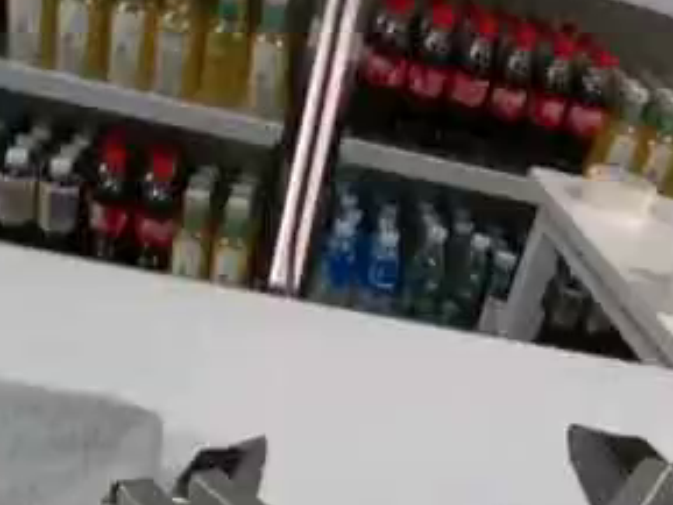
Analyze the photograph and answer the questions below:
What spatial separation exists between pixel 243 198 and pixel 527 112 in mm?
504

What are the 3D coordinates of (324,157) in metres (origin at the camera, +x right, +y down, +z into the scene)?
(-0.015, -0.143, 1.183)

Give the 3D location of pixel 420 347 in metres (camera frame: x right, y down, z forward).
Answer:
(0.061, 0.068, 0.547)

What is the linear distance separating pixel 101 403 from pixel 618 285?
0.584 m

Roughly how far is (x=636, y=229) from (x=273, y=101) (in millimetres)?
608

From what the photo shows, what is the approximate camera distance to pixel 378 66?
1249 mm

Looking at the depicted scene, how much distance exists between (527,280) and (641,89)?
1.388 feet

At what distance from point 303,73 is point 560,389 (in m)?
0.740

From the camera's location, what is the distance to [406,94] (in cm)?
128.5

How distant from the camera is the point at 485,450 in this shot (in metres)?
0.448

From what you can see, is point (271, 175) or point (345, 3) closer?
point (345, 3)

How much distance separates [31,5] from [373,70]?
52.1cm

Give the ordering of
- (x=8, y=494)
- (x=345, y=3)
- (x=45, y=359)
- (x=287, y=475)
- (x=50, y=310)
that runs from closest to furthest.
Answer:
(x=8, y=494)
(x=287, y=475)
(x=45, y=359)
(x=50, y=310)
(x=345, y=3)

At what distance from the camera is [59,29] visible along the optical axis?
1222 mm

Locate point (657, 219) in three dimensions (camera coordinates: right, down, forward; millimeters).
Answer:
(451, -46, 1046)

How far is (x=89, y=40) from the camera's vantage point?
4.031ft

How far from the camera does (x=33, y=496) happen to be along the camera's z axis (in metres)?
0.341

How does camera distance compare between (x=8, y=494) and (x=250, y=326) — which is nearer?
(x=8, y=494)

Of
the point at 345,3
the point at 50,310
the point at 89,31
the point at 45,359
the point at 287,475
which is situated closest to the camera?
the point at 287,475

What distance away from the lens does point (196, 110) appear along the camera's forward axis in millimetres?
1240

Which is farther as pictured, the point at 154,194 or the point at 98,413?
the point at 154,194

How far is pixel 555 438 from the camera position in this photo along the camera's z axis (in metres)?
0.476

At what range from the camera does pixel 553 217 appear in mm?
1020
